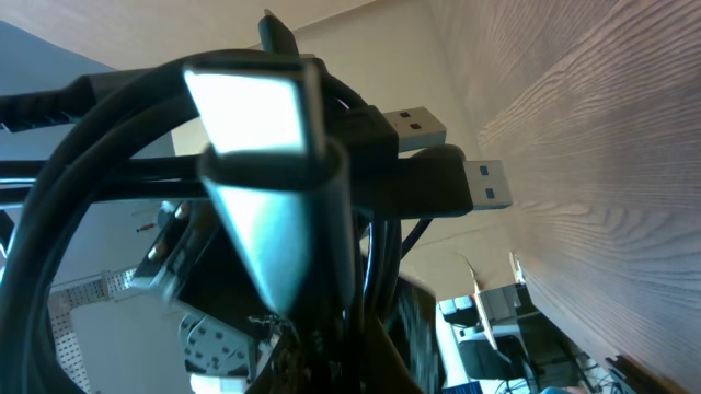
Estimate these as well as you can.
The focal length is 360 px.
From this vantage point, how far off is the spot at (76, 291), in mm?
roughly 2060 mm
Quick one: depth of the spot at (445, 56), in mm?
roughly 915 mm
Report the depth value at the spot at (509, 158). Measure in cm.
roughly 66.3 cm
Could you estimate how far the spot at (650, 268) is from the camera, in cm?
roughly 33.3 cm
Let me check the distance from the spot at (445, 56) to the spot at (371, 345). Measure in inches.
roughly 37.8 in
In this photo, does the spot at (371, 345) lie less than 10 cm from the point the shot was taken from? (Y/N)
Y
